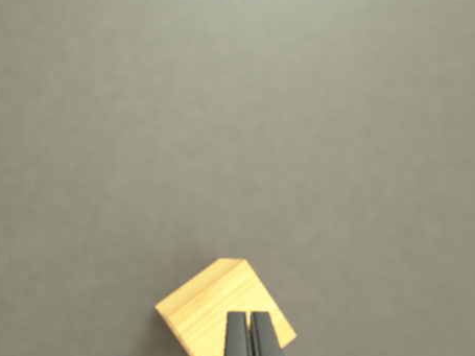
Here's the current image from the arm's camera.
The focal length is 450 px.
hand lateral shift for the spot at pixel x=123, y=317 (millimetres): left by 38
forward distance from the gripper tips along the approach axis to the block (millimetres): 19
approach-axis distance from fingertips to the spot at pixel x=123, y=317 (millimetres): 34
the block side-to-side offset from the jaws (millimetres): left by 9
